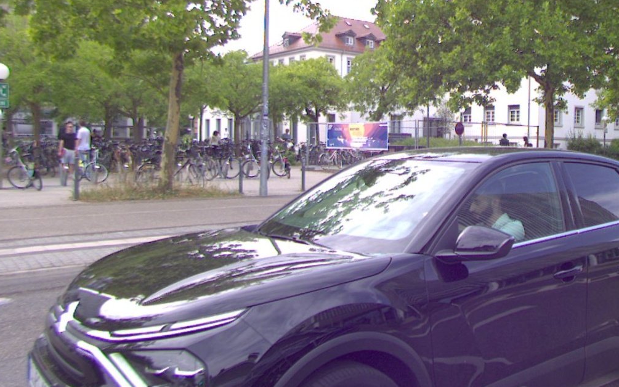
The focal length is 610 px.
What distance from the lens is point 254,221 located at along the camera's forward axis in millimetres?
3811

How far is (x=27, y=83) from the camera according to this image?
2229 cm

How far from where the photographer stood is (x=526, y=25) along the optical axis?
1592cm

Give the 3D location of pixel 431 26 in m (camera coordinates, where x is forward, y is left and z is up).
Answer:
(18.21, -3.76, 4.93)

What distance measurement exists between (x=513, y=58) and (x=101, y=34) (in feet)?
35.5

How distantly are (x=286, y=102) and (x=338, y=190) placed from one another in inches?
1320

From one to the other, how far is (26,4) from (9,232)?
16.1 ft

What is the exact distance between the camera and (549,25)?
15764 millimetres

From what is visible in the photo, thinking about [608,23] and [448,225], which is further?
[608,23]

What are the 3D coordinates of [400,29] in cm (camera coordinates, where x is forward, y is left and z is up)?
(2013, -307, 530)

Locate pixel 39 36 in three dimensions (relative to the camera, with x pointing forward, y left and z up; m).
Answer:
(12.21, 4.93, 2.84)

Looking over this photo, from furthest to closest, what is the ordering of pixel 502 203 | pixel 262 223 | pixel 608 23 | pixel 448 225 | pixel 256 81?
pixel 256 81 > pixel 608 23 > pixel 448 225 > pixel 262 223 > pixel 502 203

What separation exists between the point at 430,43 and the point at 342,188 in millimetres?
16049

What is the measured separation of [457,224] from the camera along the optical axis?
4.11 metres

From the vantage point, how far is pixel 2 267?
266 inches

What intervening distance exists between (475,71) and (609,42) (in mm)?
5848

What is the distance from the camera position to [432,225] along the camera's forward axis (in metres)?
4.32

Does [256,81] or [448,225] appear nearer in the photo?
[448,225]

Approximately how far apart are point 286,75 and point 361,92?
672 cm

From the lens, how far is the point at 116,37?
1271 cm

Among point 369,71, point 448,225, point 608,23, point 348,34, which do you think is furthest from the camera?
point 348,34

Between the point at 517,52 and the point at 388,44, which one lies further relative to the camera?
the point at 388,44

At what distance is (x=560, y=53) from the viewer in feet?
51.4
